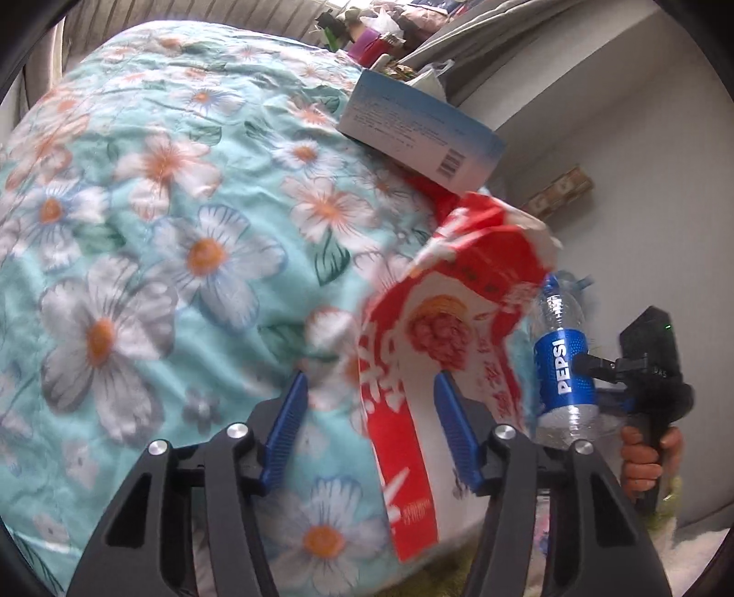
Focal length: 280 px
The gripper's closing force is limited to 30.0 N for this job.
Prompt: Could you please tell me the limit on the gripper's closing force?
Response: The closing force is limited to 30.0 N.

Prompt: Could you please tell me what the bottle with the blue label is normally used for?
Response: Holding a drink.

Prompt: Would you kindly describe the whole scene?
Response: The view looks across a bed covered in turquoise fabric with large white, blue and orange flowers, with black gripper jaws in the foreground. A crumpled red and white packet lies on it, with a light blue box behind. On the right, a hand holds a black device in front of a plain wall, close to a bottle with a blue label, and assorted items are piled up in the background.

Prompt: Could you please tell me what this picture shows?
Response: A gripper with two blue-tipped jaws is held over a floral bedspread, near a red and white packet, a pale blue box and a Pepsi bottle.

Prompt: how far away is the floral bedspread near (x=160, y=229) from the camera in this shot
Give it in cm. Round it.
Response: ~10 cm

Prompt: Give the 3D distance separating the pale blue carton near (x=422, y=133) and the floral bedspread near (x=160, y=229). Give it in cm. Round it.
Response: ~22 cm

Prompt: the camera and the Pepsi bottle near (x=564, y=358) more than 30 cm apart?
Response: no

